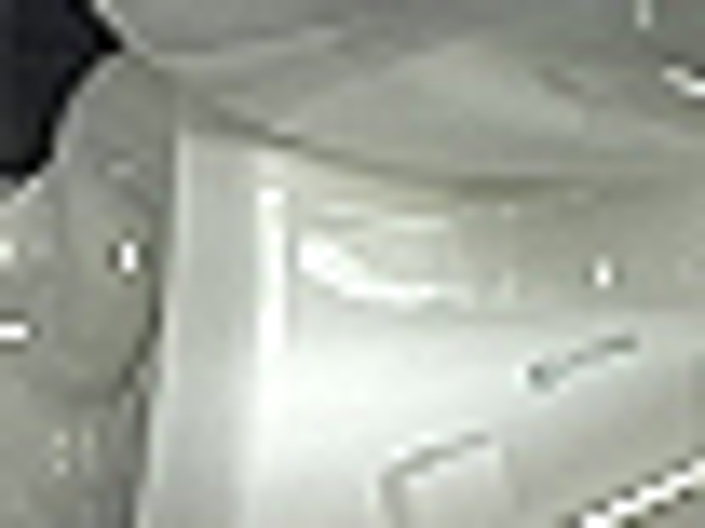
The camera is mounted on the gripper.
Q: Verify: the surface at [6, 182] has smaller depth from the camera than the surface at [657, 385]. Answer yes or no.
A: No
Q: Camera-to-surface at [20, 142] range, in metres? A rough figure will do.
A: 0.75
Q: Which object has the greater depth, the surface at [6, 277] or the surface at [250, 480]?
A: surface at [6, 277]
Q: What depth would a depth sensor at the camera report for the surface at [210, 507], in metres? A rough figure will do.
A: 0.33
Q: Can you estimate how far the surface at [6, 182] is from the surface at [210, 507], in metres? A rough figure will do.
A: 0.45
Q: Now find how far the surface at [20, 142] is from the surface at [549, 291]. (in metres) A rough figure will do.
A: 0.44
